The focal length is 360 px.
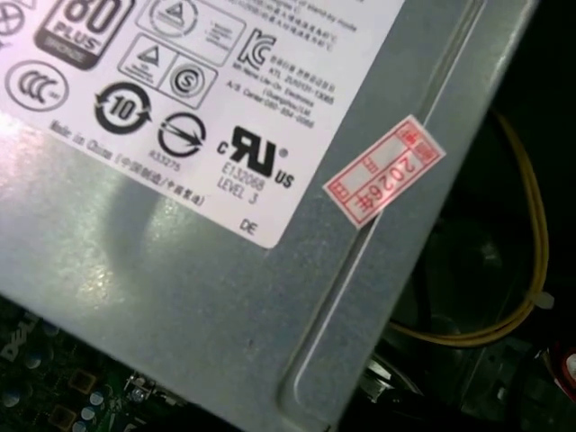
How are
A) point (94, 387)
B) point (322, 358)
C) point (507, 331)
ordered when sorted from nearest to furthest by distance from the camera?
1. point (322, 358)
2. point (507, 331)
3. point (94, 387)

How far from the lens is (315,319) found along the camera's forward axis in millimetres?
43

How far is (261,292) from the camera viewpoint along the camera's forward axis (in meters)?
0.04

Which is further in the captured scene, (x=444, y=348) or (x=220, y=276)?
(x=444, y=348)

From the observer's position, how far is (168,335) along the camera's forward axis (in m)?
0.04

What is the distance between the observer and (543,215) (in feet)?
0.37

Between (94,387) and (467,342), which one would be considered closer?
(467,342)

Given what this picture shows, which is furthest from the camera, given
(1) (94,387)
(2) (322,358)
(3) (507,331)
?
(1) (94,387)

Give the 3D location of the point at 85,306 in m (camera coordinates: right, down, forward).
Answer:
(-0.024, 0.010, 0.042)

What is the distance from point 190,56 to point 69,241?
0.03 m

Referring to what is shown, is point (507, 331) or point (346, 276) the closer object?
point (346, 276)

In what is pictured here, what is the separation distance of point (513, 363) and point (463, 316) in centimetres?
3.4

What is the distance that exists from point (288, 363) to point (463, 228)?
0.19 metres

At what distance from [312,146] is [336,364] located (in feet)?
0.09

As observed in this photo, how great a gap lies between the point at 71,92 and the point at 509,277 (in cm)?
22.1

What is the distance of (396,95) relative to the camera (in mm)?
46

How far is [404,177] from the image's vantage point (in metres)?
0.04

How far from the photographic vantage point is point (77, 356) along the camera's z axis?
0.576 ft

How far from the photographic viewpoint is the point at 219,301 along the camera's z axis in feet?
0.14

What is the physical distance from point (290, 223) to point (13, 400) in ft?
0.67

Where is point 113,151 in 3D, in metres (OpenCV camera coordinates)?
(-0.022, -0.009, 0.044)

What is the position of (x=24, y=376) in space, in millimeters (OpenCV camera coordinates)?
(-130, 77, 174)

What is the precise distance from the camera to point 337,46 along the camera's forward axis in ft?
0.15
